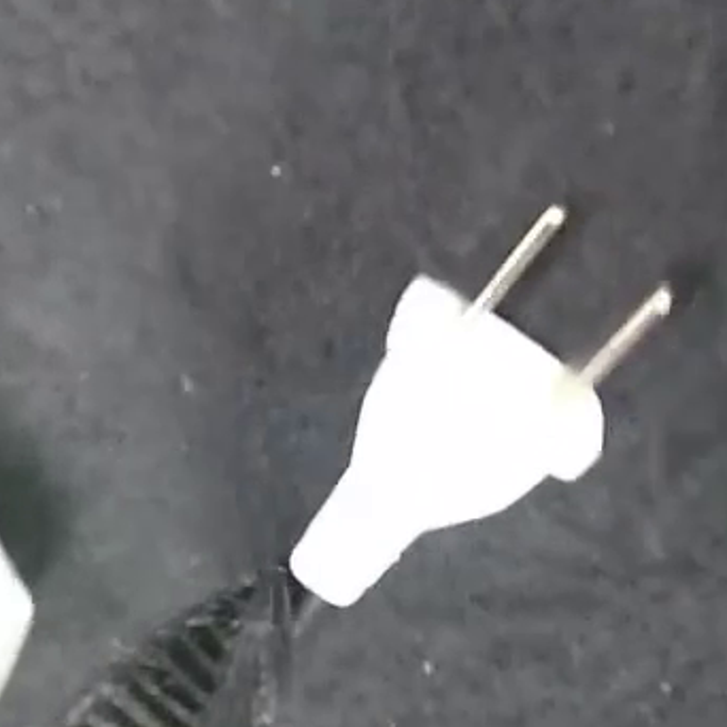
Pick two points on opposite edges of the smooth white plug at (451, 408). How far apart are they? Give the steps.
Real size ≈ 2.8 cm
Opposite edges: (374, 372), (586, 471)
Apparent size = √((586 − 374)² + (471 − 372)²) = 234 px
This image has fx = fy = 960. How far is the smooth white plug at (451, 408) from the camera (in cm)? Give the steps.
Depth = focal length × real size ÷ apparent size = 960 × 2.8 ÷ 234 = 11.5 cm
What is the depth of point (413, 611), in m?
0.124
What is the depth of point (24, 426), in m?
0.107
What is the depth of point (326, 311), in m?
0.100
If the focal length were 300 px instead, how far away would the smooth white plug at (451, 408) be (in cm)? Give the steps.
Depth = focal length × real size ÷ apparent size = 300 × 2.8 ÷ 234 = 3.6 cm
